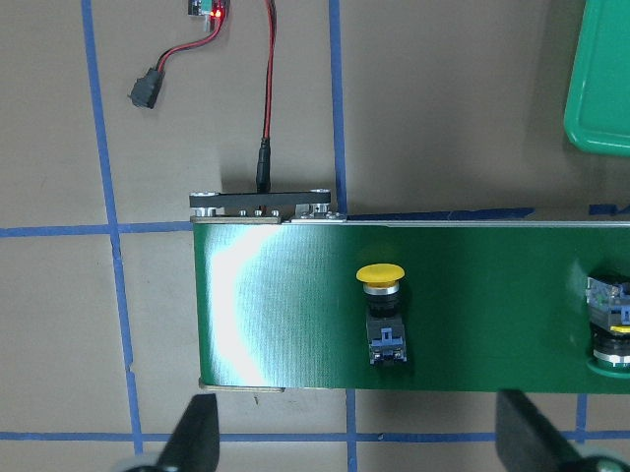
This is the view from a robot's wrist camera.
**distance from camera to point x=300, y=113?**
441 mm

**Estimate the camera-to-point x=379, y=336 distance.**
377 mm

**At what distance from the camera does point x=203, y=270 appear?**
398 mm

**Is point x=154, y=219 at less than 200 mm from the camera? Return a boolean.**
false

